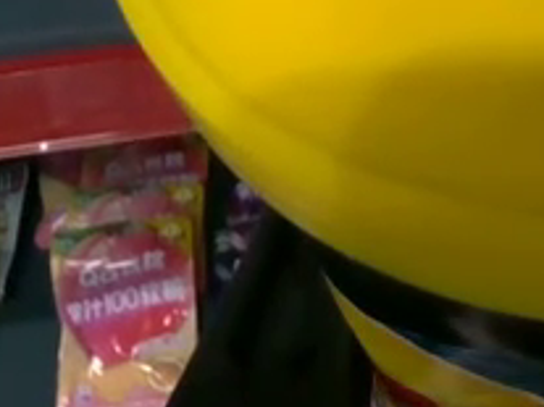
the spot at (135, 313) distance to camera	70.7 cm
the spot at (130, 127) depth value	34.7 cm
the spot at (27, 229) depth beyond the spot at (45, 14)	44.2 cm
the spot at (51, 214) z-depth	77.1 cm
estimated depth of the spot at (11, 227)	78.8 cm
the spot at (67, 171) z-depth	80.2 cm
